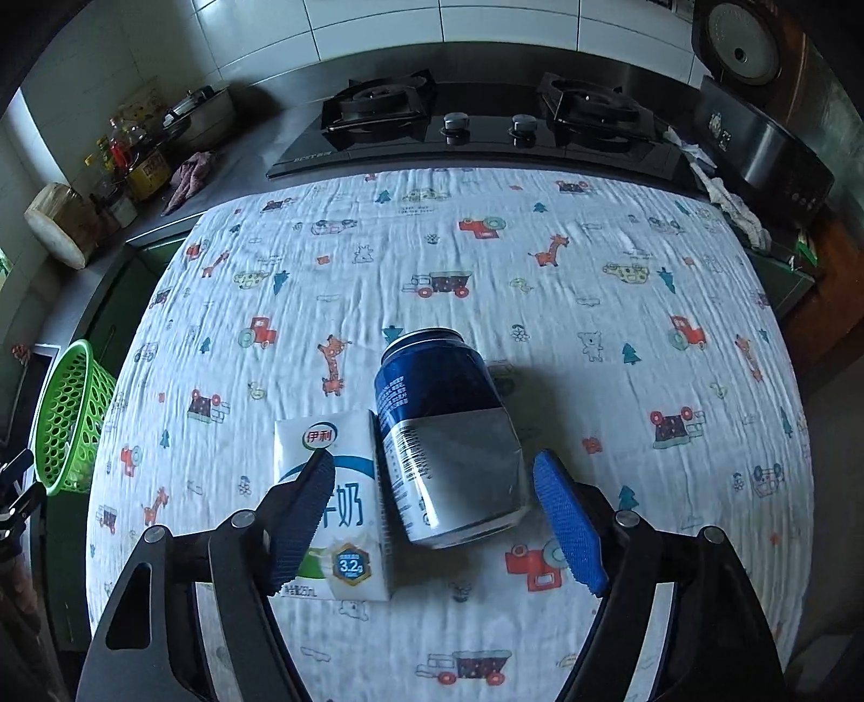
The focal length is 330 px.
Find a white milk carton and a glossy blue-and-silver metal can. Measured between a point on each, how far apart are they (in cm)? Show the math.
White milk carton: pixel (346, 561), depth ≈ 14.4 cm
Glossy blue-and-silver metal can: pixel (451, 444), depth ≈ 15.1 cm
Difference across the image ≈ 8.2 cm
Depth difference = 15.1 - 14.4 = 0.7 cm
Straight-line distance = √(difference across the image² + depth difference²) = √(8.2² + 0.7²) = 8.2 cm
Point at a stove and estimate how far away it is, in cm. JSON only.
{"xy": [568, 125], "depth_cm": 42.8}
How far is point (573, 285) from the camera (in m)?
0.254
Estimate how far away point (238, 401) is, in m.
0.241
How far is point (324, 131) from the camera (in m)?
0.498
